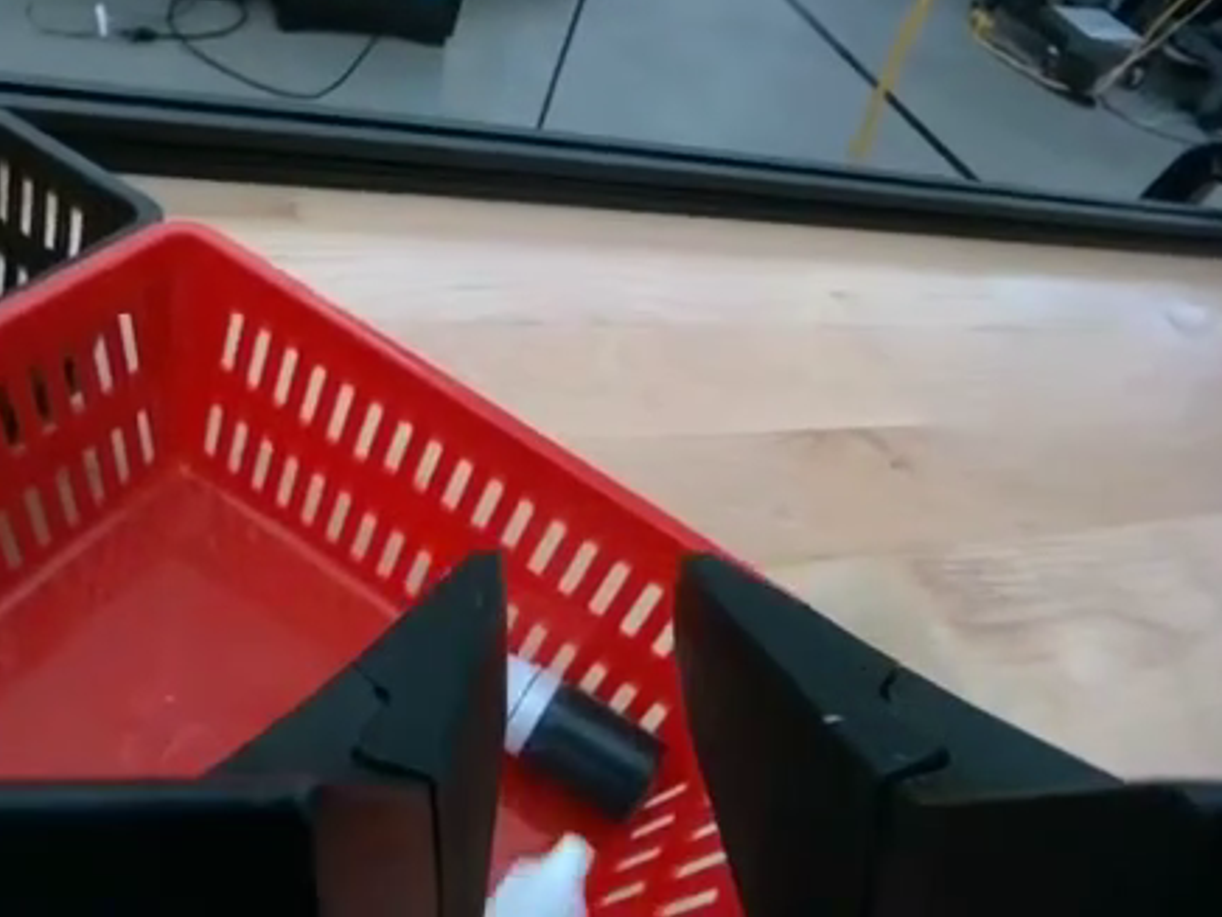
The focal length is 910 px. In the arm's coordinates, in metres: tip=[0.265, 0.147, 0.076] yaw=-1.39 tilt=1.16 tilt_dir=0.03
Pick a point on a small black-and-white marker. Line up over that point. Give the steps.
Small black-and-white marker: at (567, 736)
Where the gripper would land: (405, 841)
Offset right in the picture ≈ 0.025 m
Offset up in the picture ≈ 0.015 m
Picture right, in the arm's axes = (cos(yaw), sin(yaw)) = (cos(-1.39), sin(-1.39)) = (0.180, -0.984)
Picture up, in the arm's axes = (-sin(yaw), cos(yaw)) = (0.984, 0.180)
Move = offset right * picture right + offset up * picture up = 0.025 * (0.180, -0.984) + 0.015 * (0.984, 0.180) = (0.019, -0.022) m
Goal = tip + move = (0.265, 0.147) + (0.019, -0.022) = (0.284, 0.125) m
Length of the move = sqrt(0.019^2 + (-0.022)^2) = 0.029 m
Lined up before moving (within 0.02 m)? 0.029 >= 0.02, so no
